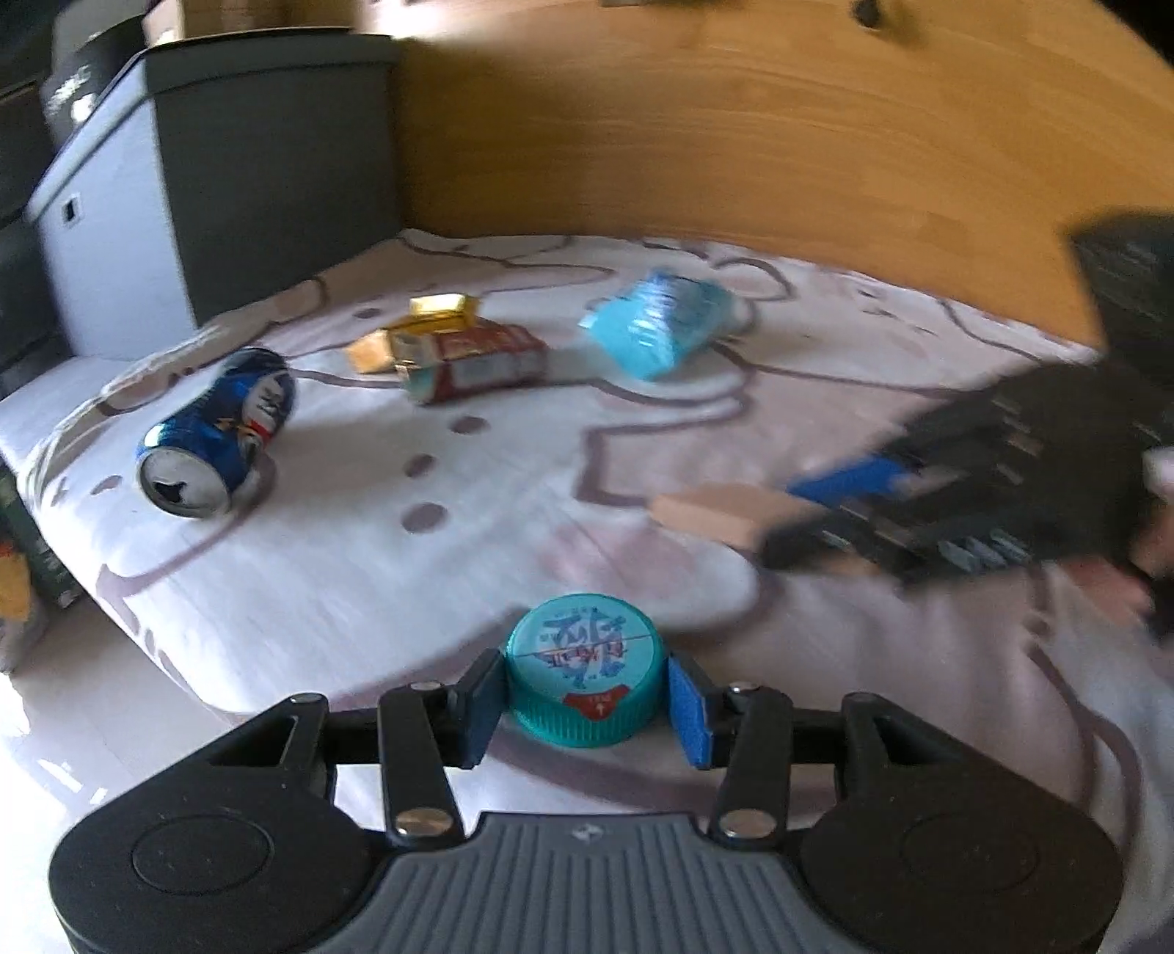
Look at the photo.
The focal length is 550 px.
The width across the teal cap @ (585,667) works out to 4cm.
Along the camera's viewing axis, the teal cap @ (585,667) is 14cm out.
